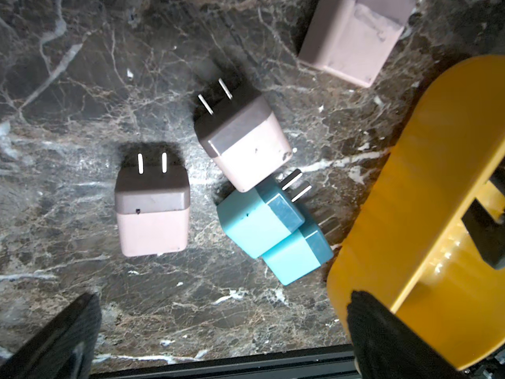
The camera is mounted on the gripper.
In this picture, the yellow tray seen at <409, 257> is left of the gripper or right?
right
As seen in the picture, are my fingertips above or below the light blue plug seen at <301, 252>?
below
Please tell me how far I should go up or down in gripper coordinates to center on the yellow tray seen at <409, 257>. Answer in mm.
down by 37 mm
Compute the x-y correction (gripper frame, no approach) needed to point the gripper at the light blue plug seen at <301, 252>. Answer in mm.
right by 56 mm, down by 54 mm
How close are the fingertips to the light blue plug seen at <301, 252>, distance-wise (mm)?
108 mm
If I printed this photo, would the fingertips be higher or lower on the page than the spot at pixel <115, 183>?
lower
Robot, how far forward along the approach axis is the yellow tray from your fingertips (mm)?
55 mm
